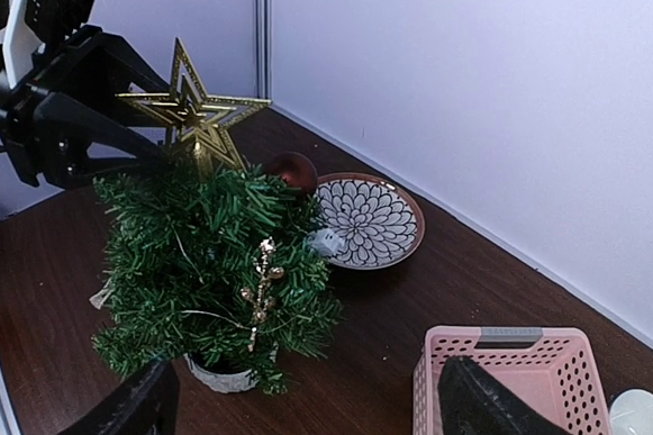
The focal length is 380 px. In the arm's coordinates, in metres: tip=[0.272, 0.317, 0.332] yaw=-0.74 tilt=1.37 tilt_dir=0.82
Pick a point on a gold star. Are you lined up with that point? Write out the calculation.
Gold star: pixel (197, 119)
Spot straight below the gripper: below the image
Offset right in the image ≈ -0.060 m
Offset up in the image ≈ 0.139 m
Image right, in the arm's axes = (cos(yaw), sin(yaw)) = (cos(-0.74), sin(-0.74)) = (0.738, -0.674)
Image up, in the arm's axes = (-sin(yaw), cos(yaw)) = (0.674, 0.738)
Move = offset right × image right + offset up × image up = -0.060 × (0.738, -0.674) + 0.139 × (0.674, 0.738) = (0.049, 0.143) m
Target = tip + move = (0.272, 0.317) + (0.049, 0.143) = (0.321, 0.460) m
Distance to move = √(0.049² + 0.143²) = 0.151 m
Lined up (within 0.02 m)? 0.151 ≥ 0.02, so no
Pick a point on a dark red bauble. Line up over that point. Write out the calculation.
Dark red bauble: pixel (293, 168)
Spot straight below the gripper: below the image
Offset right in the image ≈ -0.008 m
Offset up in the image ≈ 0.218 m
Image right, in the arm's axes = (cos(yaw), sin(yaw)) = (cos(-0.74), sin(-0.74)) = (0.738, -0.674)
Image up, in the arm's axes = (-sin(yaw), cos(yaw)) = (0.674, 0.738)
Move = offset right × image right + offset up × image up = -0.008 × (0.738, -0.674) + 0.218 × (0.674, 0.738) = (0.141, 0.166) m
Target = tip + move = (0.272, 0.317) + (0.141, 0.166) = (0.413, 0.483) m
Distance to move = √(0.141² + 0.166²) = 0.218 m
Lined up before moving (within 0.02 m)? 0.218 ≥ 0.02, so no
